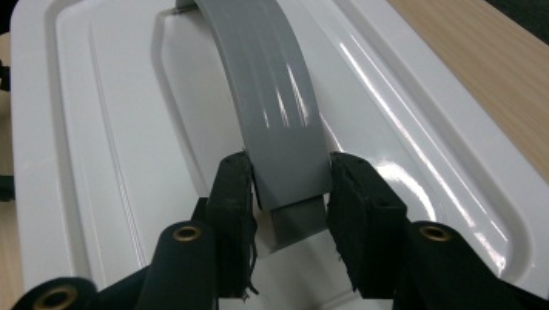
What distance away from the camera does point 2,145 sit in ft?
0.909

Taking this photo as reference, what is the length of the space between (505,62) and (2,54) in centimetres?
49.6

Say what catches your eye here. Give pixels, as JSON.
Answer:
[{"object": "grey handle", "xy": [269, 94]}]

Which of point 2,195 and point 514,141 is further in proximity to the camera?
point 514,141

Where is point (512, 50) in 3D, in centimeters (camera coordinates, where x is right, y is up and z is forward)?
(22.8, 10.0, 32.7)

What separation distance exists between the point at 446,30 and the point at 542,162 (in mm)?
155

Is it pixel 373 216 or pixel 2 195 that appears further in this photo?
pixel 2 195

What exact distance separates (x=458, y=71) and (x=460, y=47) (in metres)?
0.032

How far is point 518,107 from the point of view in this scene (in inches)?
11.62

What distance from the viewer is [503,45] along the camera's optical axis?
33.0cm

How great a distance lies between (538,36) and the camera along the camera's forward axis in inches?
47.60

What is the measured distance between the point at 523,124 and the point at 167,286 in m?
0.328

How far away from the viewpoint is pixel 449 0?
0.361 metres

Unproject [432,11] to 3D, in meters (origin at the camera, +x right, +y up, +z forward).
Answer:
(0.164, 0.149, 0.353)

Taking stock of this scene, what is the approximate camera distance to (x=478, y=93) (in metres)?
0.303

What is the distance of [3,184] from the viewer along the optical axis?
0.232 metres

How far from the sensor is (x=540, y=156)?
0.272 metres

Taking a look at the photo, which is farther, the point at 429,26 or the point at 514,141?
the point at 429,26
